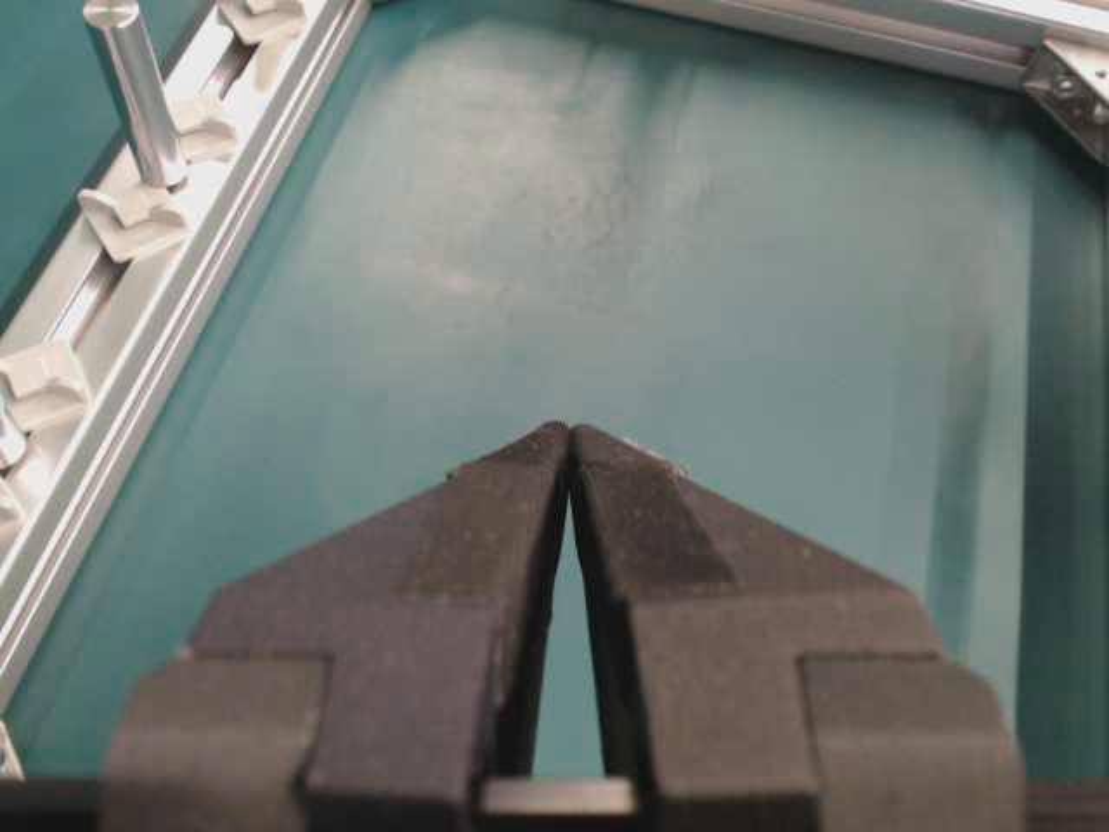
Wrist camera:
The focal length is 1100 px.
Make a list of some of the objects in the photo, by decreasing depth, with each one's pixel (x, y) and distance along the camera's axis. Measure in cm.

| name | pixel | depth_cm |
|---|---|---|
| aluminum profile rail | [122, 335] | 25.3 |
| silver metal rod | [125, 49] | 23.8 |

